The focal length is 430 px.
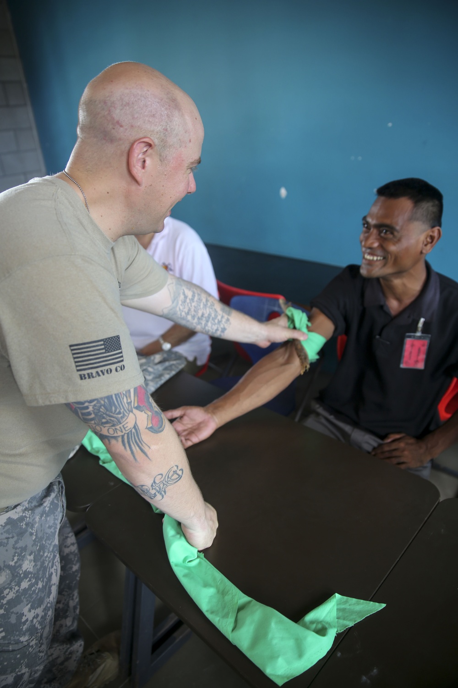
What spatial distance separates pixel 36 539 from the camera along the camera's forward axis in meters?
1.03

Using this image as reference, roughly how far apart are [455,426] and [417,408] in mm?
149

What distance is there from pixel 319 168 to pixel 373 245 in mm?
1382

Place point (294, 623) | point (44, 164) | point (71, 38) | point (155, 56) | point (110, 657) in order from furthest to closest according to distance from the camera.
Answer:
point (44, 164)
point (71, 38)
point (155, 56)
point (110, 657)
point (294, 623)

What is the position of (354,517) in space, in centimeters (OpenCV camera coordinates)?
(31, 43, 107)

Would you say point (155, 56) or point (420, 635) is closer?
point (420, 635)

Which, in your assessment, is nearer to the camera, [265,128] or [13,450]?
[13,450]

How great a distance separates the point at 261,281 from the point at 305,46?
4.85ft

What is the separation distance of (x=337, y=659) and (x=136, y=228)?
3.07 ft

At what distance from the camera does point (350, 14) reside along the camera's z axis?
2377 mm

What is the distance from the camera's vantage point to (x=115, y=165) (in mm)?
839

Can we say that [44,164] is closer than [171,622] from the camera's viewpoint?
No

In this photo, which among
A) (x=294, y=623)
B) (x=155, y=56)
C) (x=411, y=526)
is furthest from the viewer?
(x=155, y=56)

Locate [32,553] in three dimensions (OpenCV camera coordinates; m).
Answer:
(-0.46, 0.49, 1.01)

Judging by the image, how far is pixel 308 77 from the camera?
8.75 feet

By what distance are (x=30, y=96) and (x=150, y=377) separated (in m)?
4.59

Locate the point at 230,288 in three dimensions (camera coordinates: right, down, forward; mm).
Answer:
(9, -317, 2477)

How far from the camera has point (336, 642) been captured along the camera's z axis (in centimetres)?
82

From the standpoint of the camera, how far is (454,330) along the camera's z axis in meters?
1.62

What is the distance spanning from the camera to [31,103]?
188 inches

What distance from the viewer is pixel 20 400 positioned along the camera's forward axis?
90 centimetres

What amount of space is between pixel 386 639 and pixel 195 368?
66.4 inches

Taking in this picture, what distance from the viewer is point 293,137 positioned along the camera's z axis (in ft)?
9.41
